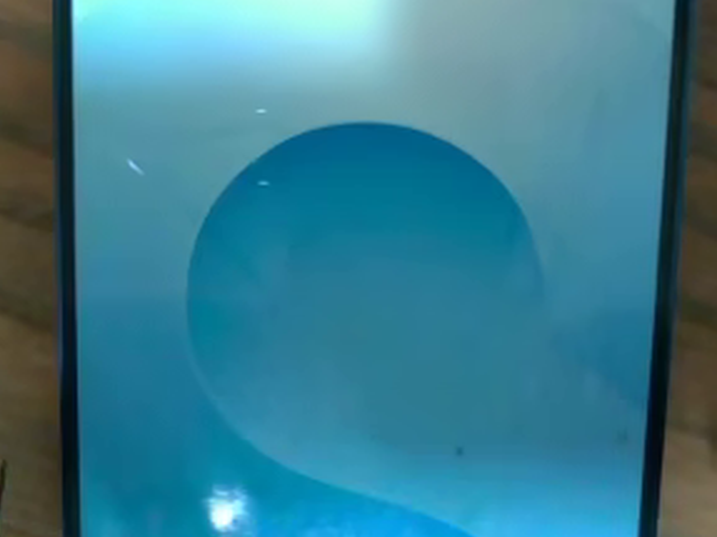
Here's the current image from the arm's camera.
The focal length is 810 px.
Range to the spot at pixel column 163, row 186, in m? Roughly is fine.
0.10 metres

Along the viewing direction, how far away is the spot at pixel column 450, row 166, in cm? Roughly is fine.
10 centimetres

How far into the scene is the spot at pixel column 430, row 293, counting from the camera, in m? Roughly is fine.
0.10 metres

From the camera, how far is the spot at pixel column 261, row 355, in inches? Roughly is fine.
4 inches

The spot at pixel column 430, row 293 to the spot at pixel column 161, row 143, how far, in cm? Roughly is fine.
4 centimetres

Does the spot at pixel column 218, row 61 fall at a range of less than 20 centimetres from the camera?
yes

